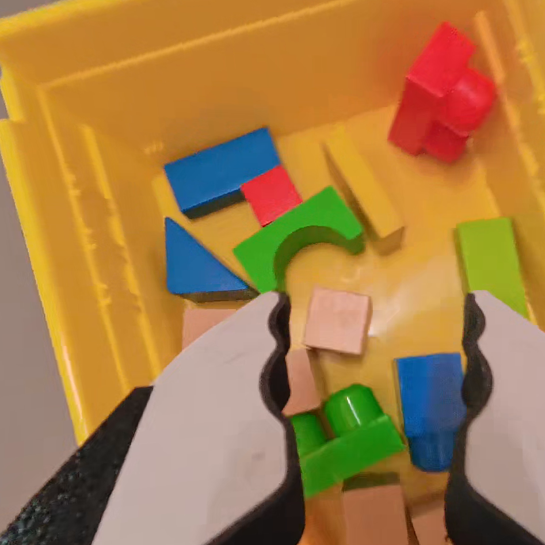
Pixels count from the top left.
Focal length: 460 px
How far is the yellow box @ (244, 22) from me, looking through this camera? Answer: 8.5 inches, roughly.
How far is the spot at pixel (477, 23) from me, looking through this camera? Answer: 8.8 inches, roughly.
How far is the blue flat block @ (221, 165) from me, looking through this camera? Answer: 10.8 inches, roughly.
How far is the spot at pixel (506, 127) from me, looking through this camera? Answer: 8.5 inches, roughly.
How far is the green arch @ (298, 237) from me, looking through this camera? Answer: 9.8 inches, roughly.
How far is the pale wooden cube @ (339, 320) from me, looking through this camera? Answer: 8.8 inches, roughly.
